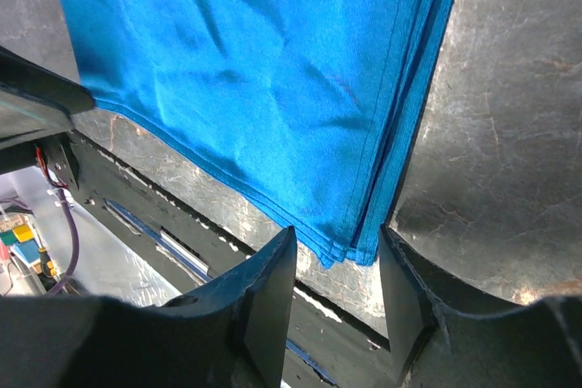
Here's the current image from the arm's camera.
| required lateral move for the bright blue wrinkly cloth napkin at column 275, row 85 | Left. |
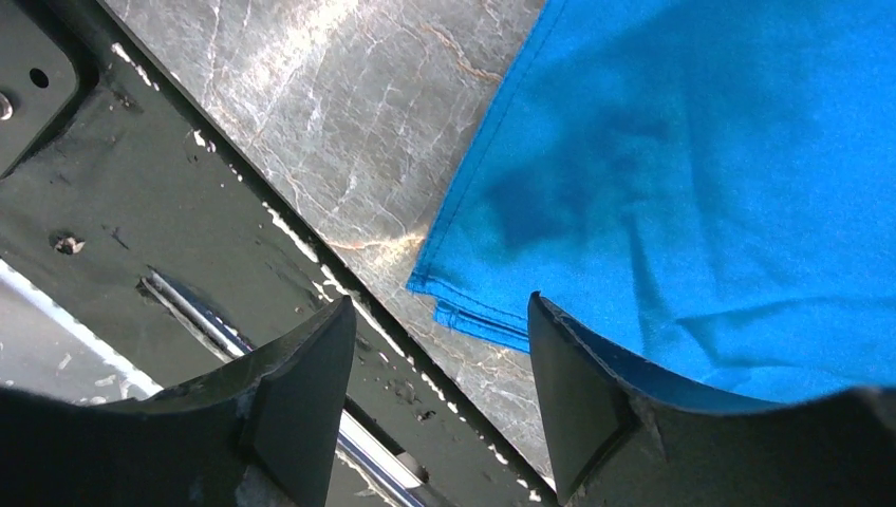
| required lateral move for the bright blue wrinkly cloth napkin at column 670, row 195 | Right. |
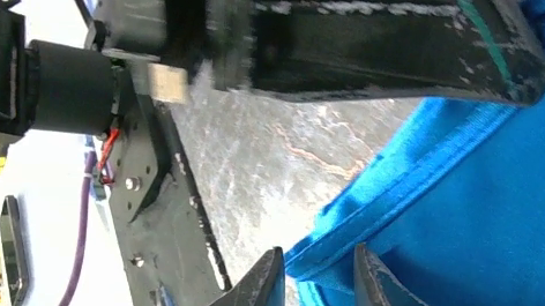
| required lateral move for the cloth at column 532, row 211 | Right. |
